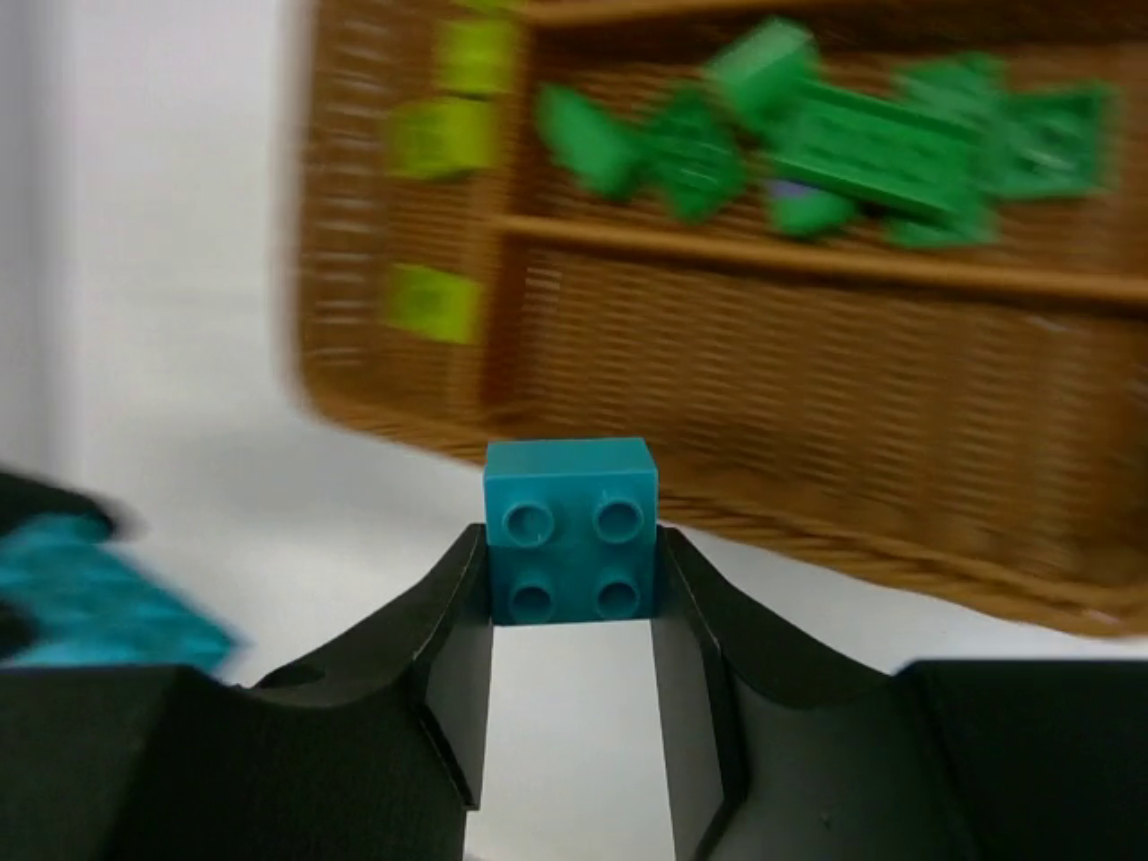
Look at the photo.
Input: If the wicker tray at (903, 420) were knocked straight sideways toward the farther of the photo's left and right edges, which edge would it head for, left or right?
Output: Left.
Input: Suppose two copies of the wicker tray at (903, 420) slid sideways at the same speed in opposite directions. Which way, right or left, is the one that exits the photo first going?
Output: Right.
